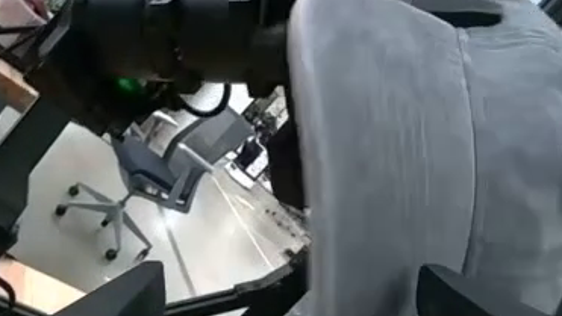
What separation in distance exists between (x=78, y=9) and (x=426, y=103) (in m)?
0.205

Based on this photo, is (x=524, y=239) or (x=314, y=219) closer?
(x=314, y=219)

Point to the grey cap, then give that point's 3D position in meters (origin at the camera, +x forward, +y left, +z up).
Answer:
[405,141], at (0.115, -0.028, 0.004)

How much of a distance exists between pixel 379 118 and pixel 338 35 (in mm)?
20

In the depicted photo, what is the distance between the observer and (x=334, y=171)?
0.336 feet

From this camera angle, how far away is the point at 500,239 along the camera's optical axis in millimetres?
131

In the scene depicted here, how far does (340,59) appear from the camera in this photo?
0.357 ft

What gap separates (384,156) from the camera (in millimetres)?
111

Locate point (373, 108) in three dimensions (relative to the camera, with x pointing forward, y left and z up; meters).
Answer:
(0.111, -0.020, 0.011)

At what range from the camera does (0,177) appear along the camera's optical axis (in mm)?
443

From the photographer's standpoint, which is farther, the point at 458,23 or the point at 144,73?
the point at 144,73

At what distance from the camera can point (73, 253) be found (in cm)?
273.1

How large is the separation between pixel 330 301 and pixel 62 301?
65.9 cm

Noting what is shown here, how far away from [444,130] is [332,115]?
0.035 meters

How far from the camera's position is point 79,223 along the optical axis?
306.5 cm

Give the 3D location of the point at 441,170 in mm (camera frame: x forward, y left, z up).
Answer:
(121, -39, -3)

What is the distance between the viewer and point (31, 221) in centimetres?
267.6
